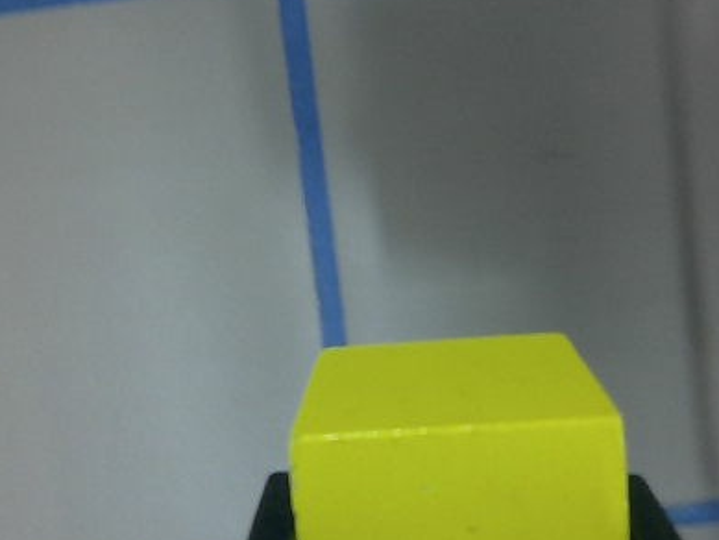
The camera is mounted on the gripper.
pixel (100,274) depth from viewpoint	34.6 cm
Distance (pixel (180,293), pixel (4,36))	11.9 cm
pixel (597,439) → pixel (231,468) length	25.7 cm
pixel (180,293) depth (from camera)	34.6 cm
